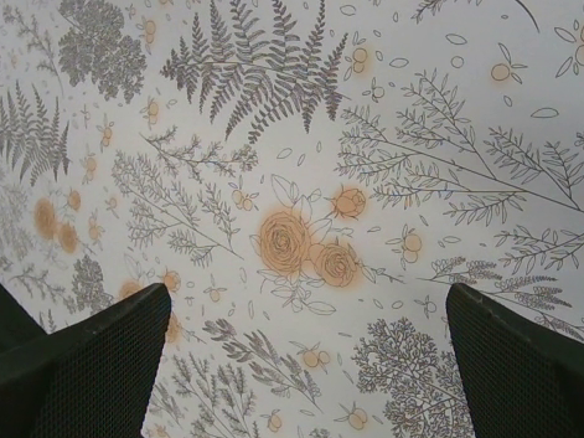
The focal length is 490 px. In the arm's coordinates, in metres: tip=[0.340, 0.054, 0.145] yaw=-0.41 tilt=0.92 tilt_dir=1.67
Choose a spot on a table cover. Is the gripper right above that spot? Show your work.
Table cover: pixel (304, 127)
Where the gripper would land: (444, 245)
Gap right in the picture ≈ -0.089 m
Gap up in the picture ≈ 0.067 m
Picture right, in the arm's axes = (cos(yaw), sin(yaw)) = (cos(-0.41), sin(-0.41)) = (0.917, -0.399)
Picture up, in the arm's axes = (-sin(yaw), cos(yaw)) = (0.399, 0.917)
Move = gap right × picture right + gap up × picture up = -0.089 × (0.917, -0.399) + 0.067 × (0.399, 0.917) = (-0.055, 0.097) m
New position = tip + move = (0.340, 0.054) + (-0.055, 0.097) = (0.285, 0.151) m
Length of the move = √((-0.055)² + 0.097²) = 0.112 m
Lined up (within 0.02 m)? 0.112 ≥ 0.02, so no
